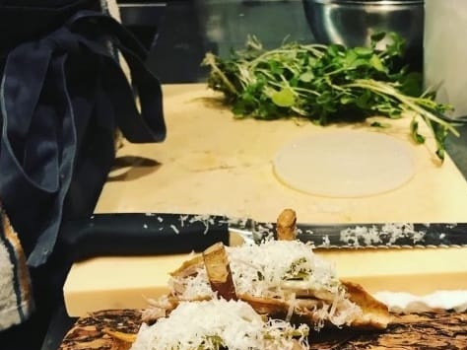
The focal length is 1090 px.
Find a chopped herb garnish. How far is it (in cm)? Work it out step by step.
Position in the image: (329, 84)
Opposite edges: (203, 62), (447, 105)
Size in the image = sqrt((447 - 203)^2 + (105 - 62)^2) = 248 px
Actual size: about 24.4 cm
Distance from the camera = focal length * actual size / size in the image = 1090 * 24.4 / 248 = 107.2 cm
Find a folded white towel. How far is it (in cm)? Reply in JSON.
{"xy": [435, 301], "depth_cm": 79.8}
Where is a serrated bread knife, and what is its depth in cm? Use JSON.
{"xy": [248, 229], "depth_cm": 83.2}
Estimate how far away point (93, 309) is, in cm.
80.2
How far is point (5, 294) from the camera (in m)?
0.795
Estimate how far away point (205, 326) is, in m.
0.685
